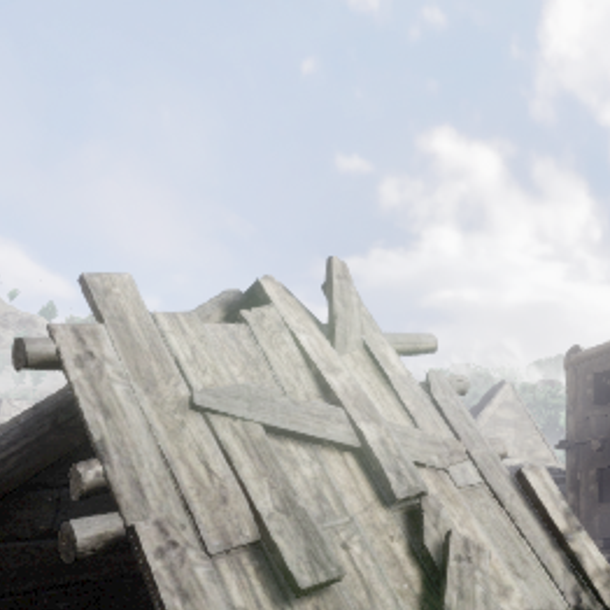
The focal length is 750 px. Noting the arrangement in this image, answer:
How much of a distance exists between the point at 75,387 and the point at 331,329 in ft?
8.06

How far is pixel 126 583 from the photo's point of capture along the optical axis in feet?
21.0

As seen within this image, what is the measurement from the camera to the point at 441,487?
6.20m

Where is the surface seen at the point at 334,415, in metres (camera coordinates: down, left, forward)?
(0.92, -0.28, 6.18)

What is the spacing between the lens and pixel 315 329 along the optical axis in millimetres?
7058

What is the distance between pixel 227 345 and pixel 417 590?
2443 mm

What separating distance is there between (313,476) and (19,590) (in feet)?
6.96

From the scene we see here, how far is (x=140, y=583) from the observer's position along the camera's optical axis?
6496 mm

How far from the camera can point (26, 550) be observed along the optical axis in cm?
588

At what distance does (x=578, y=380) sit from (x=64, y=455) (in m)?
18.8

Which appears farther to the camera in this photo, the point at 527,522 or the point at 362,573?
the point at 527,522

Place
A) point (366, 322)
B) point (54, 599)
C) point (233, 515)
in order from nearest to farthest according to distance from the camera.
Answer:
point (233, 515)
point (54, 599)
point (366, 322)

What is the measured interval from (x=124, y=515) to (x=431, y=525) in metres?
2.24

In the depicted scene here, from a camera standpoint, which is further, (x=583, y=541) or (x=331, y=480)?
(x=583, y=541)

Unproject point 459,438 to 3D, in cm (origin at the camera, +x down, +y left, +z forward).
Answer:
(127, -146, 680)

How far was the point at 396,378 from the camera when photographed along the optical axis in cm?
705

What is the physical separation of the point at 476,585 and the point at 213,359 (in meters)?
2.63

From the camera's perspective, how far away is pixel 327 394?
21.0 ft

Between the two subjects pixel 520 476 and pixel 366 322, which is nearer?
pixel 520 476

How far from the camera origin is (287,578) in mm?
4858

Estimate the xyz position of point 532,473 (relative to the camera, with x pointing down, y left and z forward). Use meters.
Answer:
(1.62, -2.14, 6.75)

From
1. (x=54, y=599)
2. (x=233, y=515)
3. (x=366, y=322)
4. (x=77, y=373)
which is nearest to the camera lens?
(x=233, y=515)

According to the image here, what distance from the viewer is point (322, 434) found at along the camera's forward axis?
596 cm
